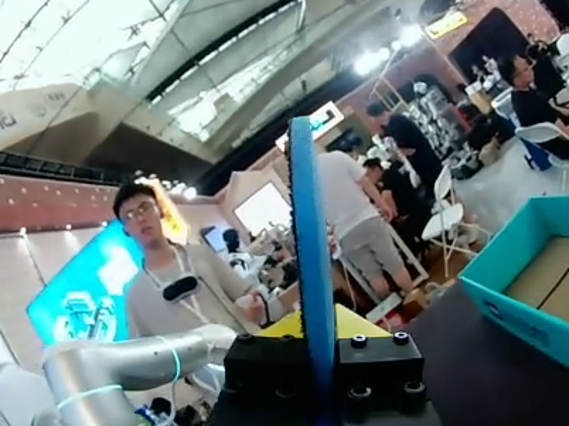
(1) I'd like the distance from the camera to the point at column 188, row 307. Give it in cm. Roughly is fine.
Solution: 104 cm.
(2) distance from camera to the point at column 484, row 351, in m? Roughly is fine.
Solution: 0.48 m.
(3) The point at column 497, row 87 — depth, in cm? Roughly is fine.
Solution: 376 cm.
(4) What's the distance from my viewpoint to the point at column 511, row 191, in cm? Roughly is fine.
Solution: 242 cm.
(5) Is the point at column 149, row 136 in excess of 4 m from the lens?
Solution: Yes.
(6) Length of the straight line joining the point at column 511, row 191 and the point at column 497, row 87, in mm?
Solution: 2653 mm.
